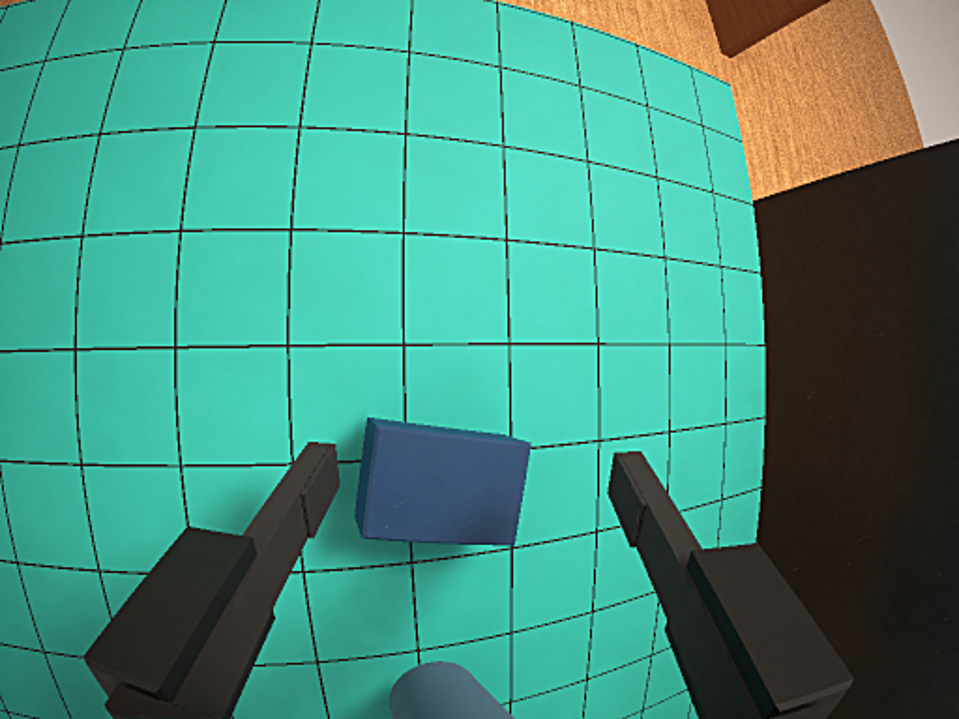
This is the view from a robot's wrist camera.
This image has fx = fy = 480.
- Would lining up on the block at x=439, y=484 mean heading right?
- no
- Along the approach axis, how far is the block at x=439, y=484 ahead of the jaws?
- Something like 2.0 centimeters.
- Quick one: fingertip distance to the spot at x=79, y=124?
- My estimate: 23.5 centimeters.
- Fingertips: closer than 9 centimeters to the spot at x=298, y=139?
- no
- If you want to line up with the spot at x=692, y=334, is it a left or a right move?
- Right, that's it.
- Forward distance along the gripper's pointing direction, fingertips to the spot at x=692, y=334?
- Approx. 12.0 centimeters.
